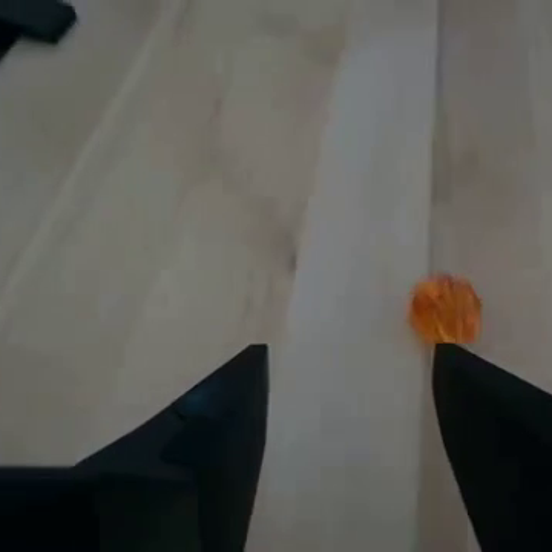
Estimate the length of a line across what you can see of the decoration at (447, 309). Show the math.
Actual size ≈ 2.4 cm
Opposite edges: (408, 309), (480, 309)
Size in pixels = 480 - 408 = 72 px
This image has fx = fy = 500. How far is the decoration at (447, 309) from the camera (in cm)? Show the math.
Depth = focal length · actual size / size in pixels = 500 · 2.4 / 72 = 16.7 cm
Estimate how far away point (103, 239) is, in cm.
17.3
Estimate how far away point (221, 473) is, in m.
0.07
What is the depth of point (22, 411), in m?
0.14
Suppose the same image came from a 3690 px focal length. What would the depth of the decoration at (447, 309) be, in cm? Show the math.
Depth = focal length · actual size / size in pixels = 3690 · 2.4 / 72 = 123.0 cm
